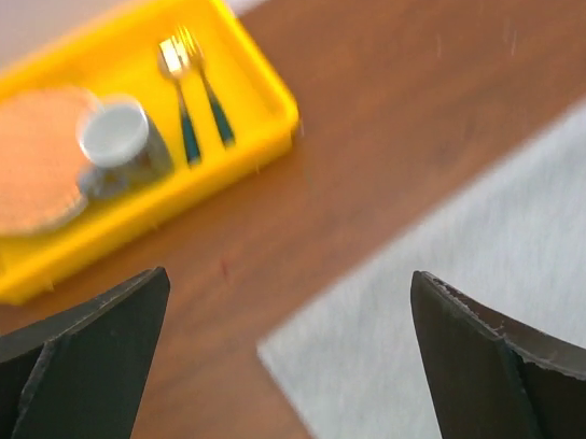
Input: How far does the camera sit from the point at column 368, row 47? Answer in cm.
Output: approx. 51.9 cm
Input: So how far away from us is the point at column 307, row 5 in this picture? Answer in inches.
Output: approx. 22.0 in
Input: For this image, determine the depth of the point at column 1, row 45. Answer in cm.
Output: approx. 44.7 cm
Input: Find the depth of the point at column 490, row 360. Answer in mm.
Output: approx. 84 mm
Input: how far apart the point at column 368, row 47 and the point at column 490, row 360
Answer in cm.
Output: approx. 50.2 cm
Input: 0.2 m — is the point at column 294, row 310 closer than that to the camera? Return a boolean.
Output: false
